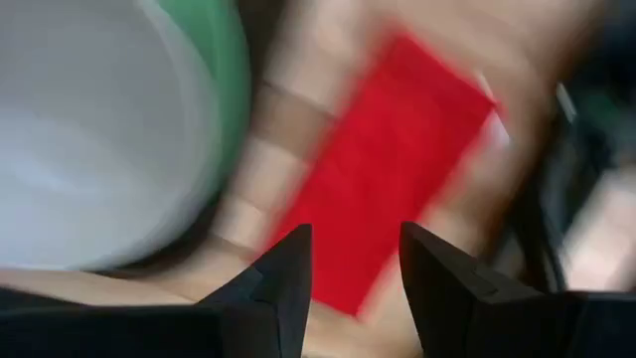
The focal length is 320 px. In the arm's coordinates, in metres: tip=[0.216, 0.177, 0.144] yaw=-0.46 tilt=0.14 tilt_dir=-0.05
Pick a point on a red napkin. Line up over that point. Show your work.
Red napkin: pixel (411, 120)
Spot straight below the gripper: (312, 144)
Gap right in the picture: about 0.081 m
Gap up in the picture: about 0.018 m
Picture right, in the arm's axes = (cos(yaw), sin(yaw)) = (cos(-0.46), sin(-0.46)) = (0.896, -0.444)
Picture up, in the arm's axes = (-sin(yaw), cos(yaw)) = (0.444, 0.896)
Move = gap right * picture right + gap up * picture up = 0.081 * (0.896, -0.444) + 0.018 * (0.444, 0.896) = (0.081, -0.020) m
Goal = tip + move = (0.216, 0.177) + (0.081, -0.020) = (0.297, 0.157) m
Distance to move = sqrt(0.081^2 + (-0.020)^2) = 0.083 m
Lined up to begin with (within 0.02 m)? 0.083 >= 0.02, so no
